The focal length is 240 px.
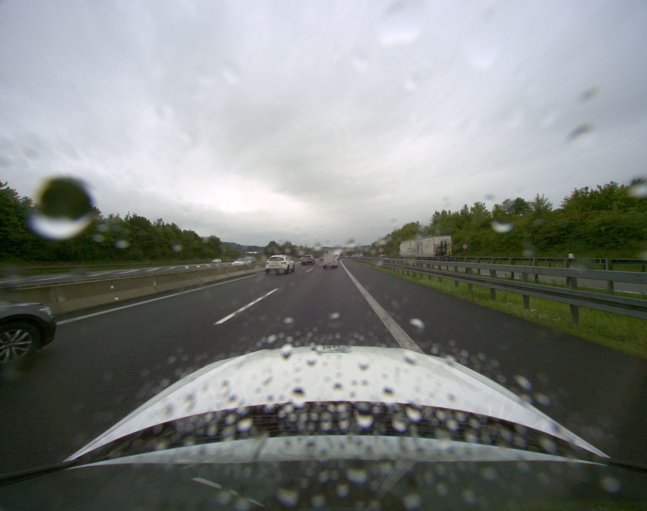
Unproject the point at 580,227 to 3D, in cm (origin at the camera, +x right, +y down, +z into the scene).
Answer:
(2254, -236, 2158)

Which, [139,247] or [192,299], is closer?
[192,299]

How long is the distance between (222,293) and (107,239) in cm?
4868

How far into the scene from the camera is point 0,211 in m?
28.9

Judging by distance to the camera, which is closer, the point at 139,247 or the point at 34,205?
the point at 34,205

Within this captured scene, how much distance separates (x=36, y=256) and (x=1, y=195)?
802 centimetres

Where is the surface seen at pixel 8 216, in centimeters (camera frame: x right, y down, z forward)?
(-3981, -468, 3020)

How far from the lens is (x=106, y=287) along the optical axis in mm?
8139

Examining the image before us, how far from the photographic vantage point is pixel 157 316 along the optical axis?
6217 mm

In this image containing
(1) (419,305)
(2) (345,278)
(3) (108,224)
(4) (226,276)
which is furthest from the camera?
(3) (108,224)

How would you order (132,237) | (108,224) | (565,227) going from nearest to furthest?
1. (565,227)
2. (108,224)
3. (132,237)

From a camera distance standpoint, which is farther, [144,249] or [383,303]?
[144,249]

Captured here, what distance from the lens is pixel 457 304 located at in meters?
7.20

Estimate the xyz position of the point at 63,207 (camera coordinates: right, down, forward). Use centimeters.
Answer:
(-4681, -815, 4289)

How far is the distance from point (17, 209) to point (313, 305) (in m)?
50.0

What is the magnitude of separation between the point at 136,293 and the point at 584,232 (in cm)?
3220

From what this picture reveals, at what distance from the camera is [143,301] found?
27.9ft

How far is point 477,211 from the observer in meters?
46.4

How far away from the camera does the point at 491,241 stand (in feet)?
115

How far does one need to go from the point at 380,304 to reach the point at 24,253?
47.8 metres

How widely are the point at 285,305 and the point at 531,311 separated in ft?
22.4

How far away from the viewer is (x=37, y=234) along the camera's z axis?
3539cm

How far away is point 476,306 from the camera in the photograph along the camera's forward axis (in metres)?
6.88
